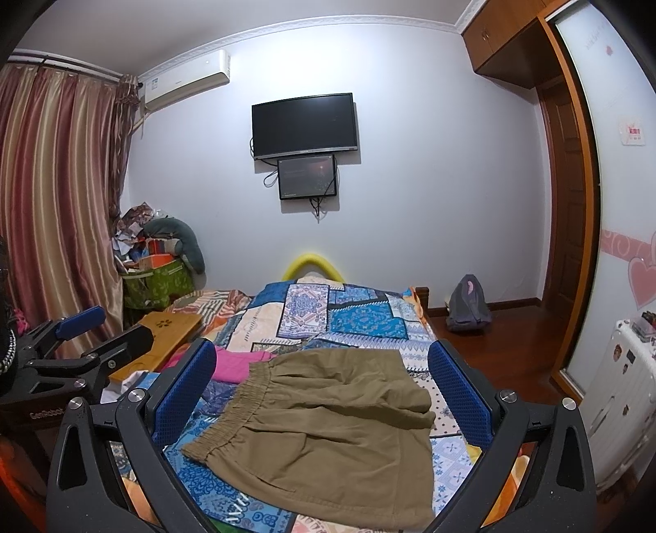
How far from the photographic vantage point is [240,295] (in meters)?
1.33

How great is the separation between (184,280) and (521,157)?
2993 mm

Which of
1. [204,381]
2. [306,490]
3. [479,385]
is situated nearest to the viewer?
[479,385]

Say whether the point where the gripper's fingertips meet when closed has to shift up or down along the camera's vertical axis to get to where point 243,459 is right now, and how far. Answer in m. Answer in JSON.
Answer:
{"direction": "down", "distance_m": 0.231}

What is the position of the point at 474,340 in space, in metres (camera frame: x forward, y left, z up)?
(1.483, -1.077, -0.476)

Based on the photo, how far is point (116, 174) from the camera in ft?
5.26

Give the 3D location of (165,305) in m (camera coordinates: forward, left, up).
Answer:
(1.604, 1.130, -0.243)

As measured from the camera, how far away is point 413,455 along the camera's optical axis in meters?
0.32

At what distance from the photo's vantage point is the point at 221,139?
1.69m

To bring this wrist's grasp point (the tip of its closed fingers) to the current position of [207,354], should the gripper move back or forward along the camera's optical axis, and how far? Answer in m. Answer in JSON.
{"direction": "back", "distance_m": 0.025}

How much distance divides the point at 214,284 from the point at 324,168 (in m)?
1.28

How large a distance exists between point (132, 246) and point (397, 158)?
2.17m

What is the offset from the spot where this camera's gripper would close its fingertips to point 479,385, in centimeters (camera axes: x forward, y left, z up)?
(-5.3, -6.1, -0.7)

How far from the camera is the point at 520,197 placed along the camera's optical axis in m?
1.55

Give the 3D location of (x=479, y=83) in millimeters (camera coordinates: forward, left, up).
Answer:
(1329, -1316, 1553)

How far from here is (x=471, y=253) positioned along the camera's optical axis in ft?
5.70

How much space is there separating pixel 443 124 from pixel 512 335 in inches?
65.12

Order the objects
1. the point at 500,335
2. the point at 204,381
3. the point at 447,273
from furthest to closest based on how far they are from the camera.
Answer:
the point at 447,273, the point at 500,335, the point at 204,381

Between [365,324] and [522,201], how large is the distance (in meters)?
1.90

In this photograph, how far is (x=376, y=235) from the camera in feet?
5.82

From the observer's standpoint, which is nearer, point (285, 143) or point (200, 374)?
point (200, 374)

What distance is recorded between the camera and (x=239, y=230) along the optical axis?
6.125 ft

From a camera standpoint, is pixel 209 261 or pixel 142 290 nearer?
pixel 142 290

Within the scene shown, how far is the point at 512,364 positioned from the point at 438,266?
927mm

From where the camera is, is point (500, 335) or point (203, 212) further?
point (203, 212)

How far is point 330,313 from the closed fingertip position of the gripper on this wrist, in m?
0.81

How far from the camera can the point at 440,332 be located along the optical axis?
1.64 metres
